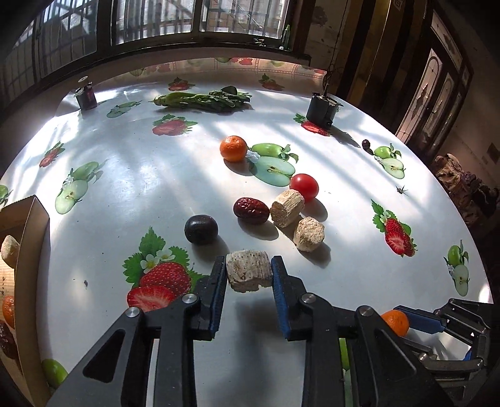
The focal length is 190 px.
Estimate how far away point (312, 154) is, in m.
0.27
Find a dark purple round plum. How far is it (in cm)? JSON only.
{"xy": [200, 229], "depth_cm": 14.6}
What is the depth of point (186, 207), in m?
0.18
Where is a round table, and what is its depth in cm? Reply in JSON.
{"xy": [131, 163], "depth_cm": 21.0}
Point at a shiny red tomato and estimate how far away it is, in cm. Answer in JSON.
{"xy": [304, 187], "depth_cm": 18.9}
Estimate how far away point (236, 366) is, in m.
0.10
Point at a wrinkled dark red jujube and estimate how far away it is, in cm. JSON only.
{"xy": [251, 210], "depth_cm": 16.7}
